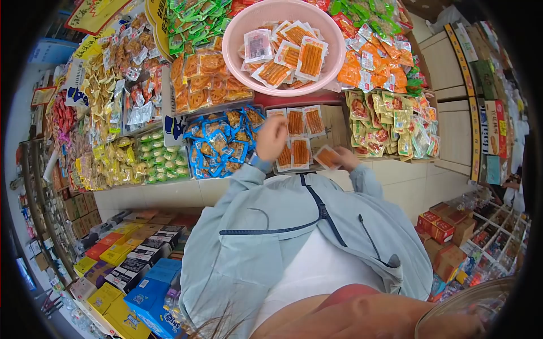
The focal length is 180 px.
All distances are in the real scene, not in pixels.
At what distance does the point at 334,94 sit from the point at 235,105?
14.81 inches

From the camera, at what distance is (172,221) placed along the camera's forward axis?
148.5 centimetres

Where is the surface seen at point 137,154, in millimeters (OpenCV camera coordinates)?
(-616, -87, 637)

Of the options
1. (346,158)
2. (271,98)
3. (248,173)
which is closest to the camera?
(248,173)

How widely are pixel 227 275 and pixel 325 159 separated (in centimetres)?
51.1

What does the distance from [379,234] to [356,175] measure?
0.292m

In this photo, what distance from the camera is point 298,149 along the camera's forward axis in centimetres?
63.8

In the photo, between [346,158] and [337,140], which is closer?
[346,158]

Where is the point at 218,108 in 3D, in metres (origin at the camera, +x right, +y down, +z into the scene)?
(-0.185, -0.232, 0.576)

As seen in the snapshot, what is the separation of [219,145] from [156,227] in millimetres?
1230

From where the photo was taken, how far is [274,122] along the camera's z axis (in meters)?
0.414

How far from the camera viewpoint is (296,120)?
24.24 inches

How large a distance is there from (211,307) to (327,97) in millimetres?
690

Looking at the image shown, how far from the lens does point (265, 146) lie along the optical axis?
410 mm

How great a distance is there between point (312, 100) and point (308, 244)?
53.7 centimetres

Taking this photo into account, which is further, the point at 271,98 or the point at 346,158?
the point at 271,98

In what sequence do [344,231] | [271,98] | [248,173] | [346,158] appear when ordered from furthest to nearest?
[271,98] → [346,158] → [248,173] → [344,231]

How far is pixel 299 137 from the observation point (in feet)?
2.102

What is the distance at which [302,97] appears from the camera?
595 mm

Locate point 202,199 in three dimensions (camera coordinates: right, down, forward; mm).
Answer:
(-643, 253, 1585)

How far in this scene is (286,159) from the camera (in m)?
0.648

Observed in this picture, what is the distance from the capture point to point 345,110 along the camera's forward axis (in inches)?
22.87
